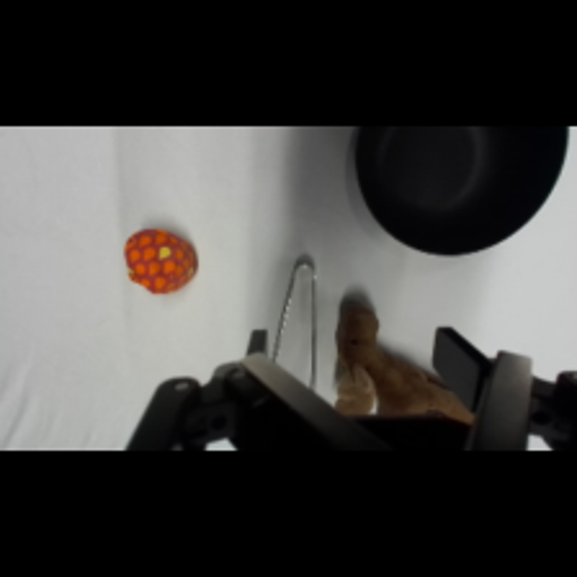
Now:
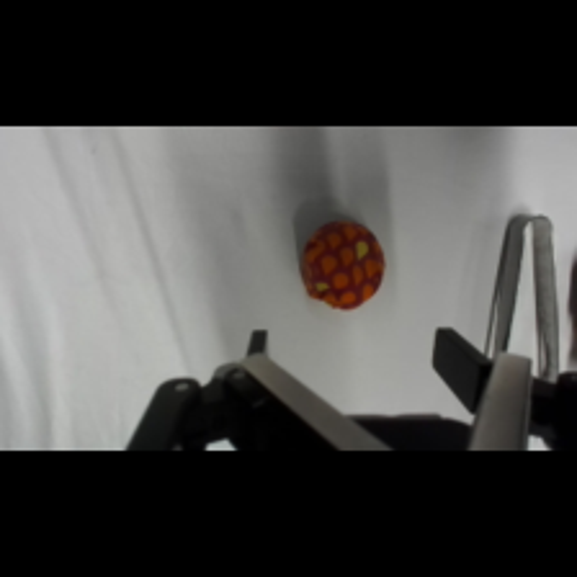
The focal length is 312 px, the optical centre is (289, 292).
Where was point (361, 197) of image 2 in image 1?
[190, 217]
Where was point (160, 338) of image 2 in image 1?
[23, 285]
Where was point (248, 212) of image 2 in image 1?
[106, 207]
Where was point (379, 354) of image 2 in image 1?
[192, 339]
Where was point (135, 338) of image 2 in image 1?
[3, 280]
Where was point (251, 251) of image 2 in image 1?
[104, 235]
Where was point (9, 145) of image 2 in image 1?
out of view
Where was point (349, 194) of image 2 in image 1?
[181, 213]
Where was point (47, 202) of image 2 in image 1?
out of view
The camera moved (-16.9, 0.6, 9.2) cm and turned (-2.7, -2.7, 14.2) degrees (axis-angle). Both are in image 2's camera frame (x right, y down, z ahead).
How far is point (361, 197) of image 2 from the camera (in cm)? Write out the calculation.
In image 1: (190, 217)
Lens distortion: small
With the camera's turn undone = (190, 217) rotated by (2.7, 2.7, -14.2) degrees = (188, 227)
Shift in x = 188 - 361 = -173 px
Pixels from centre = 188 - 289 = -101 px
Depth = (focal length * move right - pixels from centre * move ahead) / shift = (312 * (-16.9) - (-101) * 9.2) / (-173) = (-5272.8 - (-929.2)) / (-173) = -4343.6 / (-173) = 25.1 cm
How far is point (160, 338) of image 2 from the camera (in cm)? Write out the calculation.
In image 1: (23, 285)
Lens distortion: small
With the camera's turn undone = (23, 285) rotated by (2.7, 2.7, -14.2) degrees = (52, 332)
Shift in x = 52 - 160 = -108 px
Pixels from centre = 52 - 289 = -237 px
Depth = (focal length * move right - pixels from centre * move ahead) / shift = (312 * (-16.9) - (-237) * 9.2) / (-108) = (-5272.8 - (-2180.4)) / (-108) = -3092.4 / (-108) = 28.6 cm
